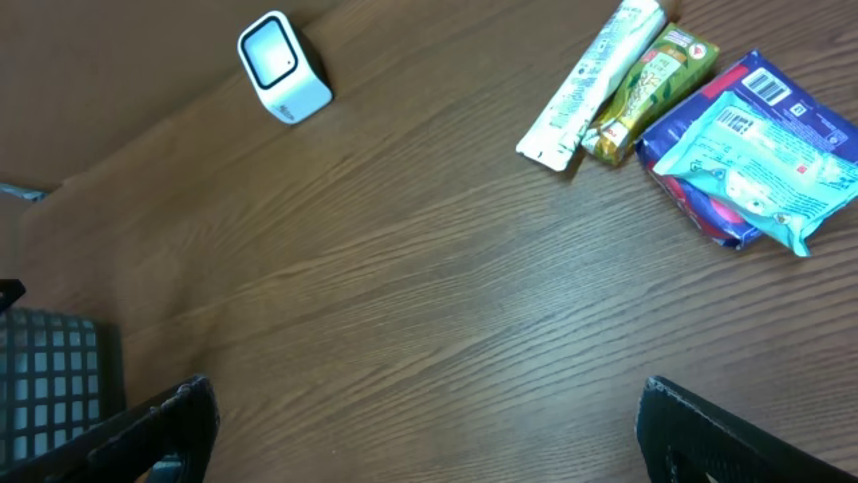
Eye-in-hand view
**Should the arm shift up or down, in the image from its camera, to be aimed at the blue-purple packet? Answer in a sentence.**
Head up to aim at the blue-purple packet.

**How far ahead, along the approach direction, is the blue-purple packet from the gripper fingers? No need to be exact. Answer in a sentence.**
It's 31 centimetres.

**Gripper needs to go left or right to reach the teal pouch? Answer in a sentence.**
The answer is right.

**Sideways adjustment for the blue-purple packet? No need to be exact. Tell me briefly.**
From here, 27 centimetres right.

